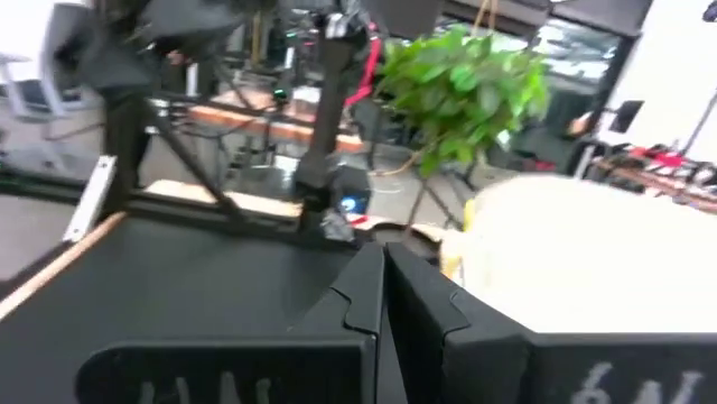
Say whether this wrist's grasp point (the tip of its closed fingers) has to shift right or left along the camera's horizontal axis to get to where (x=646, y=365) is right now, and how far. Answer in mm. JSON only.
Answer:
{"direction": "right", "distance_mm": 19}

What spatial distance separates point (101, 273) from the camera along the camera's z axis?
51.5 centimetres

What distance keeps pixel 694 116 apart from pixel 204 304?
4.495 m

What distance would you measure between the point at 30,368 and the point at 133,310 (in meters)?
0.113

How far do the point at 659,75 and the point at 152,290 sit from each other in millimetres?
4414

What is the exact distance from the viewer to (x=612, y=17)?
3.300 m

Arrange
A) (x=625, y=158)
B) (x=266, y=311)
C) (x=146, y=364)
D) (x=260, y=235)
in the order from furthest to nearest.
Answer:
1. (x=625, y=158)
2. (x=260, y=235)
3. (x=266, y=311)
4. (x=146, y=364)

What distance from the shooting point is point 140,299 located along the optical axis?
0.487m

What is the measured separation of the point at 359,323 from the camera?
6.2cm

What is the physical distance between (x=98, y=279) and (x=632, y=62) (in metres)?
4.332

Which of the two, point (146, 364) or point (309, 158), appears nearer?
point (146, 364)

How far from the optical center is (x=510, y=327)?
0.201 feet

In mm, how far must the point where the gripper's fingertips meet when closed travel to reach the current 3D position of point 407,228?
560

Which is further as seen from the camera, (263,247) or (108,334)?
(263,247)

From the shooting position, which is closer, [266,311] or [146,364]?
[146,364]

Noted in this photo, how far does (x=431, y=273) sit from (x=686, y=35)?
458.1cm

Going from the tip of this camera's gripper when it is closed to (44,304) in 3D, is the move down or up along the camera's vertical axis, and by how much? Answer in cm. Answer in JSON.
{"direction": "down", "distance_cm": 10.6}

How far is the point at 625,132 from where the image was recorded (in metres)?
3.523

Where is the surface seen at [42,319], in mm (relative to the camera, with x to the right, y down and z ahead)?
(-362, 135, 423)

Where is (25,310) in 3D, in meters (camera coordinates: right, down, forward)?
(-0.387, 0.127, 0.429)

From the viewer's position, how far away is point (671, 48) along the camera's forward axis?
10.825 feet

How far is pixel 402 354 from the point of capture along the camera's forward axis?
0.088 m

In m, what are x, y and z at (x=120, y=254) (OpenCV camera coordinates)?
(-0.361, 0.080, 0.564)

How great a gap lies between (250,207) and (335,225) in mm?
178

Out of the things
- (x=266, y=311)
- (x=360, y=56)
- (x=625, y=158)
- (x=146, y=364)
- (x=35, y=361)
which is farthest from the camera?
(x=625, y=158)

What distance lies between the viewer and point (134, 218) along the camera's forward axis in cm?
66.6

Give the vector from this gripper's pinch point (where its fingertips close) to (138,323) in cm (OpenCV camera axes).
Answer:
(-27.5, 13.0, 33.9)
